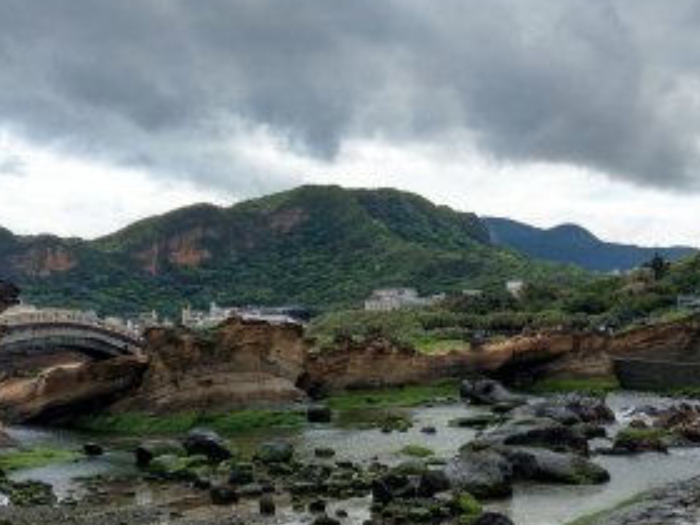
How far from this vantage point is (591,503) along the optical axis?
36.2 metres

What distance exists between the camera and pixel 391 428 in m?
67.5

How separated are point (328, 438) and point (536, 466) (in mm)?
23815

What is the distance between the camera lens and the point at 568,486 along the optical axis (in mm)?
40384

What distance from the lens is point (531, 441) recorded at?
164 ft

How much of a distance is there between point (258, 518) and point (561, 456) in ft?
50.0

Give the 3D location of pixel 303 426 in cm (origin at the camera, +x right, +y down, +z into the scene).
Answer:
(-352, 1274, 7303)

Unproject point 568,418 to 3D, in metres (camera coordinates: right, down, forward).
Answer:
(14.33, 10.29, 61.41)

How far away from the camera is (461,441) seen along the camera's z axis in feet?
191

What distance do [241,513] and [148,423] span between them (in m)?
43.3

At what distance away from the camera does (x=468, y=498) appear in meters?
35.2

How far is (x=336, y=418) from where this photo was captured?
76955mm

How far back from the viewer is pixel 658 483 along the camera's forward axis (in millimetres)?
39962

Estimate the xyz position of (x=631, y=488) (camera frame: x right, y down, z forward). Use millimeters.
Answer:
(11905, 9602, 39405)

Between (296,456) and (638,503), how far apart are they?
24.1 meters

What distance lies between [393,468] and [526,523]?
13.6m

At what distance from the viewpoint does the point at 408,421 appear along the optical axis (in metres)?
71.7
